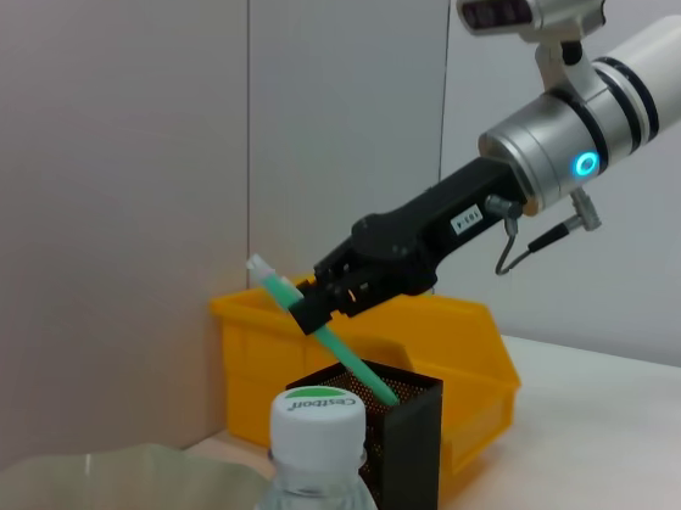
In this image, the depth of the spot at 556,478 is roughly 22.6 inches.
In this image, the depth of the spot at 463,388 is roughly 24.4 inches.
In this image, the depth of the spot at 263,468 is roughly 22.8 inches.
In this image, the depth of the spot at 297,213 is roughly 27.5 inches.
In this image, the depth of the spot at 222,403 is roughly 25.1 inches.
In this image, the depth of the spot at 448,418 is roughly 24.9 inches.
